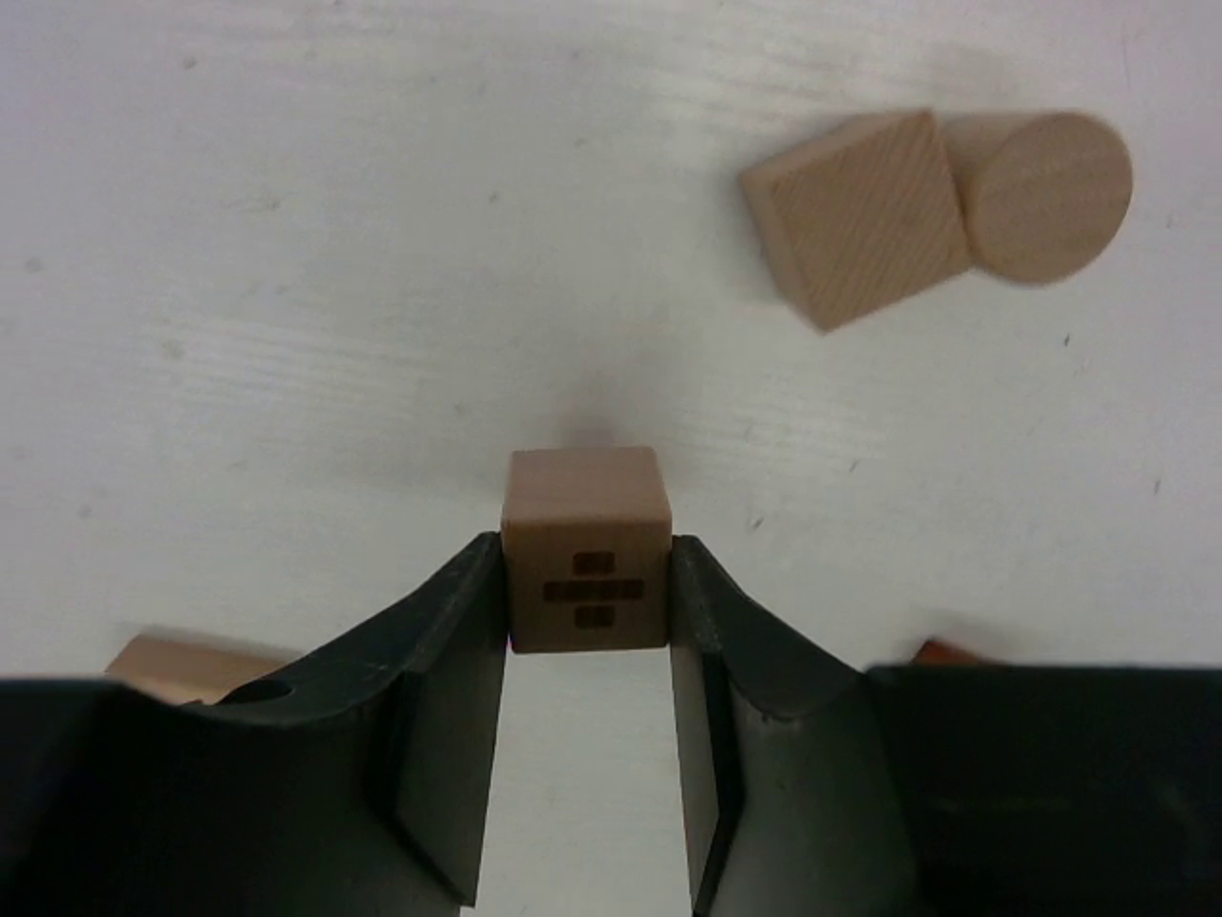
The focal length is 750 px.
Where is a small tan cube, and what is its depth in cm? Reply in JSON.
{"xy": [589, 545], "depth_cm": 12.9}
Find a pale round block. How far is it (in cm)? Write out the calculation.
Position in the image: (1043, 197)
Opposite edges: (1036, 113), (1042, 283)
Apparent size = sqrt((1042 - 1036)**2 + (283 - 113)**2) = 170 px
Actual size ~ 2.9 cm
Depth = focal length * actual size / apparent size = 750 * 2.9 / 170 = 12.8 cm
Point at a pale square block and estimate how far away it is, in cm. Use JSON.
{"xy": [858, 216], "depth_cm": 13.0}
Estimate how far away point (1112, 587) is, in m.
0.201
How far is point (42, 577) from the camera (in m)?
0.185
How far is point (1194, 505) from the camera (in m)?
0.191
